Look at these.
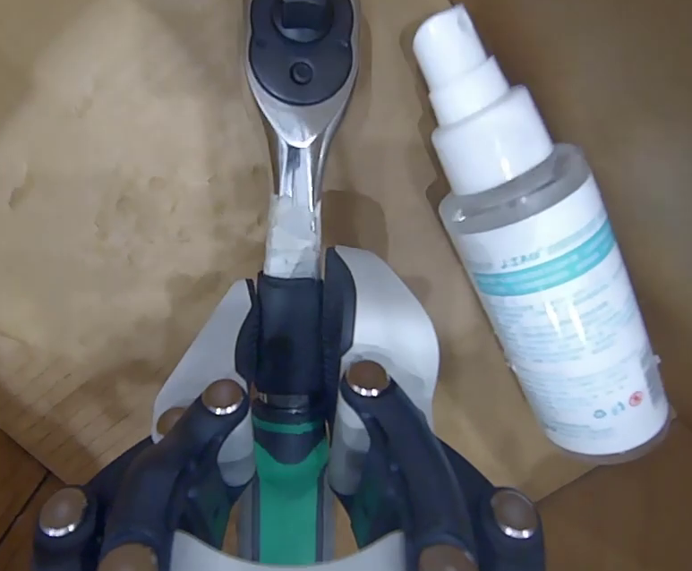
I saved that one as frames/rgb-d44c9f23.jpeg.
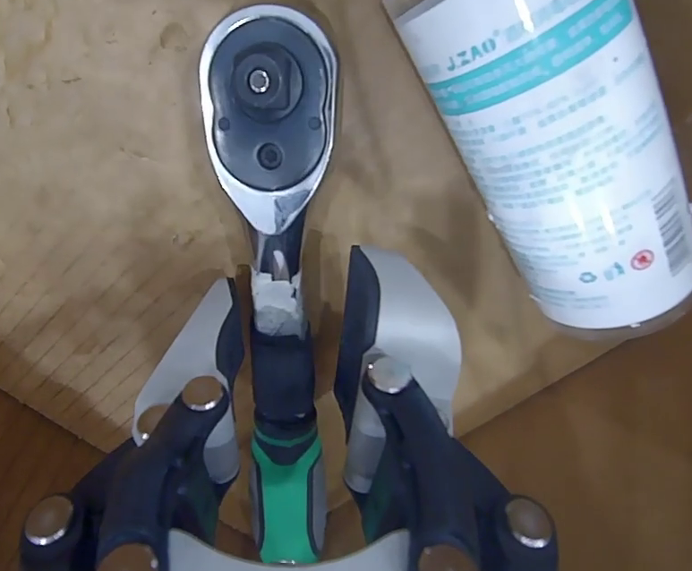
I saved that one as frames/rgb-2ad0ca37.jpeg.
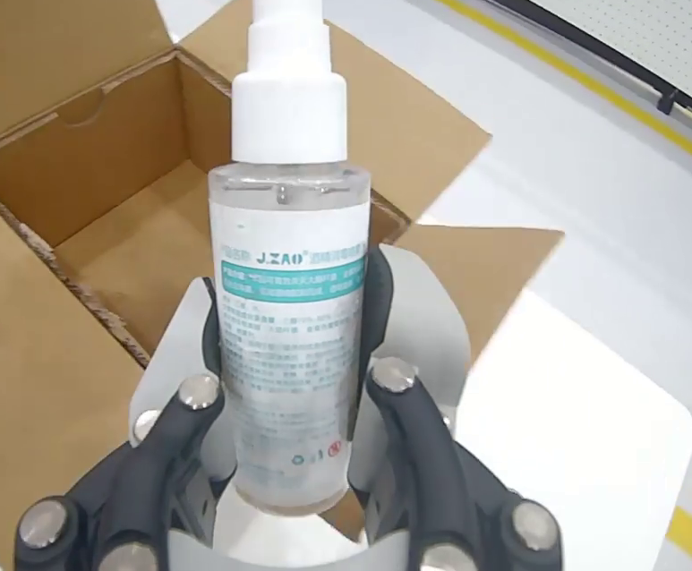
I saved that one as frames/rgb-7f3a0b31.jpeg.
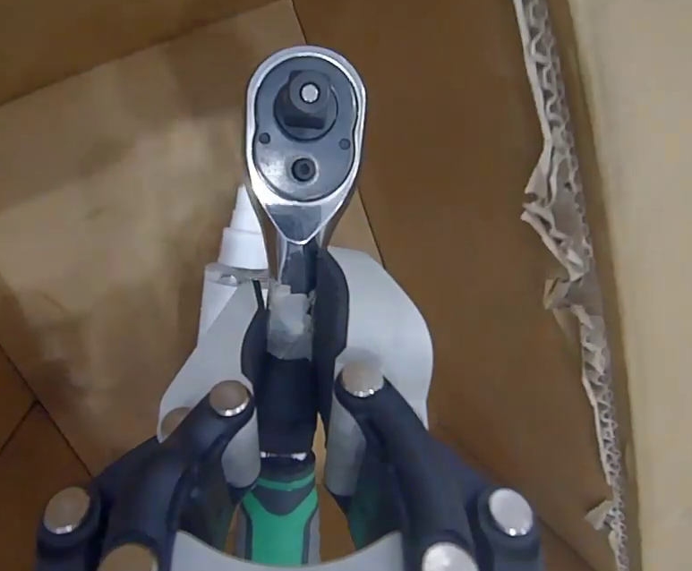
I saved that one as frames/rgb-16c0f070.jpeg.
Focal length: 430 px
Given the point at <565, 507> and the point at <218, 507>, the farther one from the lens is the point at <565, 507>.
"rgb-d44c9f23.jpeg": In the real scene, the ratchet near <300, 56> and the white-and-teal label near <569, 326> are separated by 0.097m, point to point.
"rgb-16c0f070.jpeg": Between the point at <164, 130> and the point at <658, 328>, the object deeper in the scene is the point at <164, 130>.
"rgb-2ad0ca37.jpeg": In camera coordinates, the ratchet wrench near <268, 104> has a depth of 0.086m.
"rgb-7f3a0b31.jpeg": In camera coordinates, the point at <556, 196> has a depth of 1.602m.
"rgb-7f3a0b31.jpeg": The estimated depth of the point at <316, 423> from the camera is 0.109m.
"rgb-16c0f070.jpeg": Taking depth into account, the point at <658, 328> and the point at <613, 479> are 0.064m apart.
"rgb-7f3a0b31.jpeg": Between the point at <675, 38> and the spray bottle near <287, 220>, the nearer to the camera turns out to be the spray bottle near <287, 220>.
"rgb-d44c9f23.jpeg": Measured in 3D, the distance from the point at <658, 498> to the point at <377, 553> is 0.165m.
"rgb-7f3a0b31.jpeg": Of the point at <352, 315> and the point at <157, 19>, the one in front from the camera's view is the point at <352, 315>.
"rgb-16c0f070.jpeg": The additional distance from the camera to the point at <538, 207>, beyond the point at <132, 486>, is 0.067m.
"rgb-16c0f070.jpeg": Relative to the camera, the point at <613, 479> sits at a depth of 0.167m.
